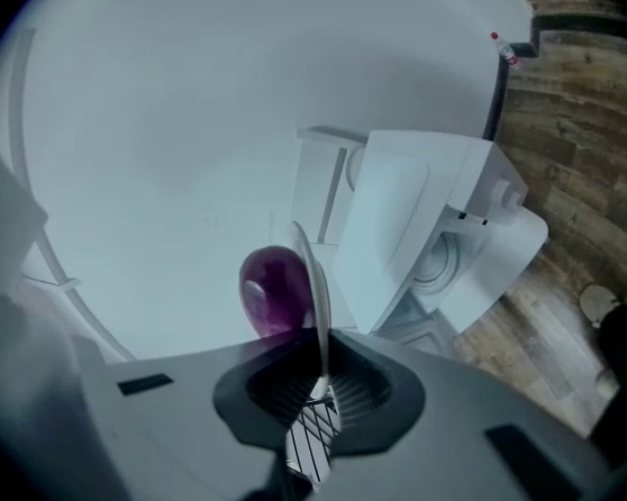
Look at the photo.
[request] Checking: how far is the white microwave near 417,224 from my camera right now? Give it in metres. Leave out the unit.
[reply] 0.234
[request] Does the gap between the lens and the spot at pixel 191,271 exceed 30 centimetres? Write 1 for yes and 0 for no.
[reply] 1
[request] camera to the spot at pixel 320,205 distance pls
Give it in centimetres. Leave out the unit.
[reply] 48.9
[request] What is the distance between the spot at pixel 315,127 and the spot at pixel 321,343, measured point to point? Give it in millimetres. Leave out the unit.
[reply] 466
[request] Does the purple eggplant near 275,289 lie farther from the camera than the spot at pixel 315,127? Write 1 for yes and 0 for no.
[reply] 0
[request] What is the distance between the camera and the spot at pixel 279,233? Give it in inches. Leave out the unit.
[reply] 21.5
